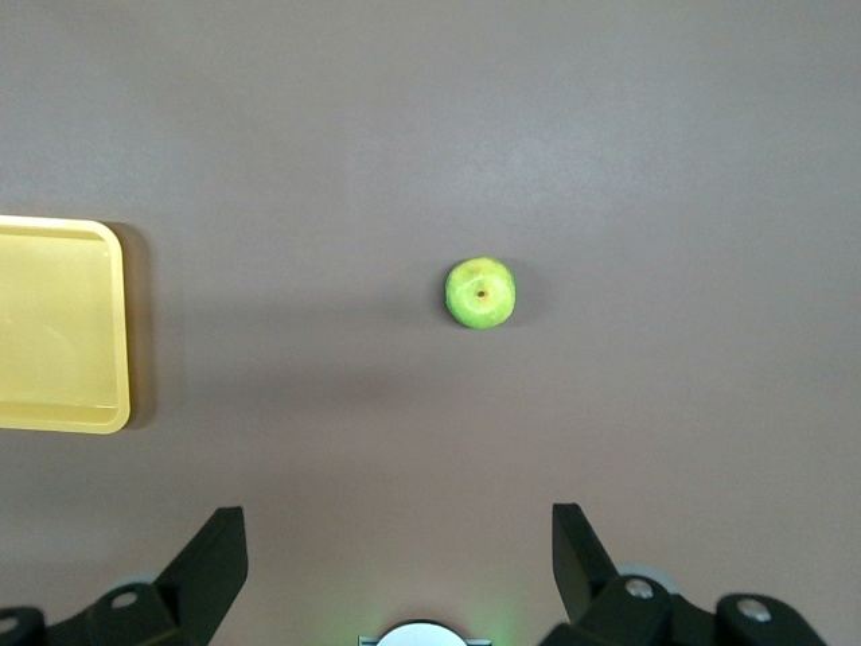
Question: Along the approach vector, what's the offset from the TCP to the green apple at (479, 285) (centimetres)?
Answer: approx. 40.9 centimetres

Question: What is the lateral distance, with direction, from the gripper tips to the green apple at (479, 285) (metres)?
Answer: right: 0.064 metres

